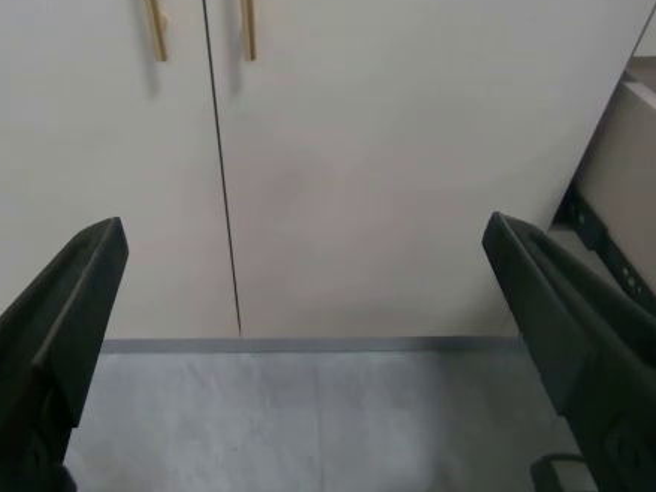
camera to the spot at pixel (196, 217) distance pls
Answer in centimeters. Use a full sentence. Measured from the camera, the spot at pixel (196, 217) is 56.6 cm away.
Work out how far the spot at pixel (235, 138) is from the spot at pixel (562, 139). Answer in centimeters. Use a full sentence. The 3D distance between the spot at pixel (235, 138) and the spot at pixel (562, 139) comes to 35.1 cm.
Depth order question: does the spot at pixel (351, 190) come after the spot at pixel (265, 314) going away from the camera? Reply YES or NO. NO
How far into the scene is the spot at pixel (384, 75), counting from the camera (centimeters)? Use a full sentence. The camera depth at the spot at pixel (384, 75) is 47.5 cm.
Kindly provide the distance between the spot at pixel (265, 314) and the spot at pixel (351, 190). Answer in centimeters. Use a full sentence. The distance from the spot at pixel (265, 314) to the spot at pixel (351, 190) is 24.3 cm.
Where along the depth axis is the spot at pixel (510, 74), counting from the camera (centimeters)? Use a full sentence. From the viewpoint of this photo, the spot at pixel (510, 74) is 49.2 cm away.
